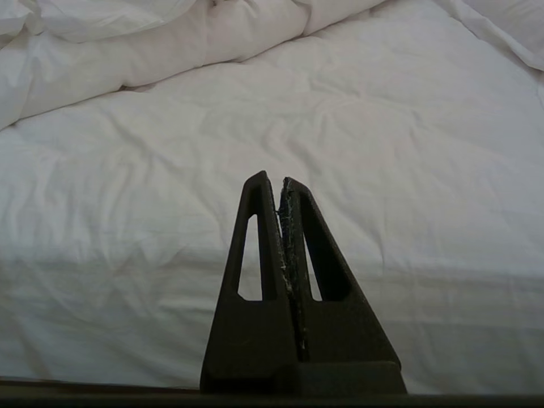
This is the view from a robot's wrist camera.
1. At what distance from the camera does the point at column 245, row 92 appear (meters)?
Roughly 0.56 m.
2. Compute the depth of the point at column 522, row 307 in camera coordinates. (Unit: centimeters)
Roughly 35 cm.
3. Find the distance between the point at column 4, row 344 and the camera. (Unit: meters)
Roughly 0.43 m.
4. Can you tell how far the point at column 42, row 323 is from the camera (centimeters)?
Roughly 40 cm.
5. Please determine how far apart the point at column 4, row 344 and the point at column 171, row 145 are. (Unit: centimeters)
Roughly 32 cm.
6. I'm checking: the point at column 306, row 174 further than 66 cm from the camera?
No.
